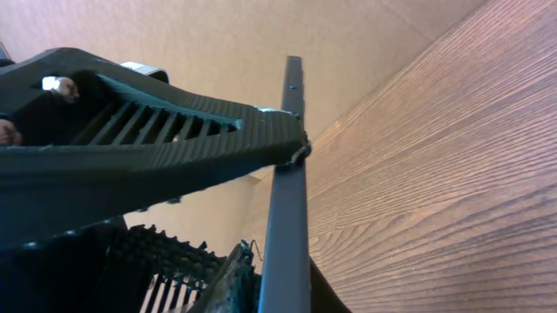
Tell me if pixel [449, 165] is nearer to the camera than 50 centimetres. Yes.
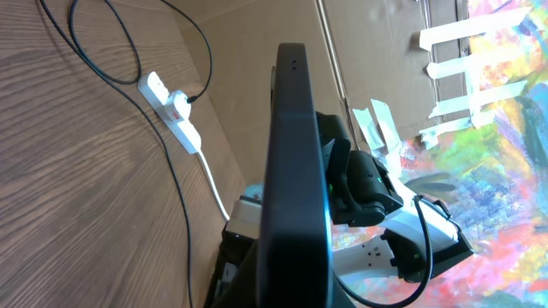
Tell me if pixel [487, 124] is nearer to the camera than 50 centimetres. No.
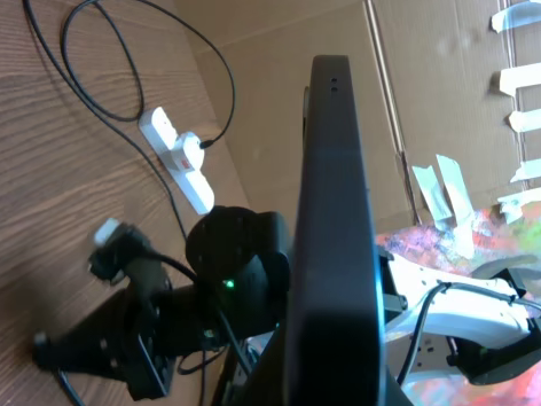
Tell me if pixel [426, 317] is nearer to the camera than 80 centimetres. Yes.
